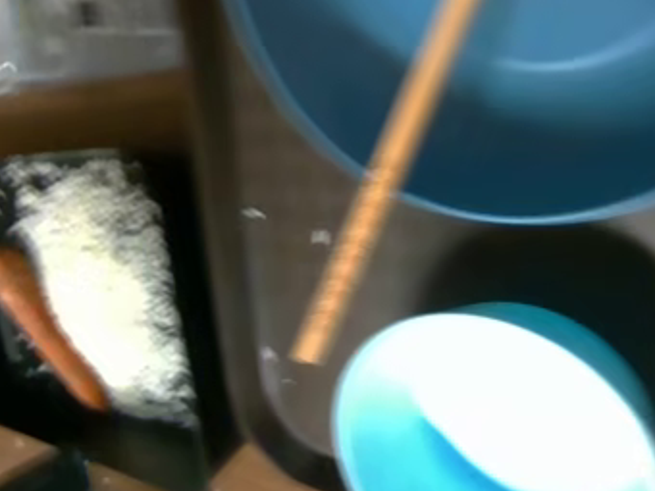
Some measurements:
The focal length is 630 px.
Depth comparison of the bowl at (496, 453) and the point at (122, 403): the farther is the point at (122, 403).
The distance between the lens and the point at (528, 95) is 20.8 centimetres.
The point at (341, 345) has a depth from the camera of 29.4 centimetres.
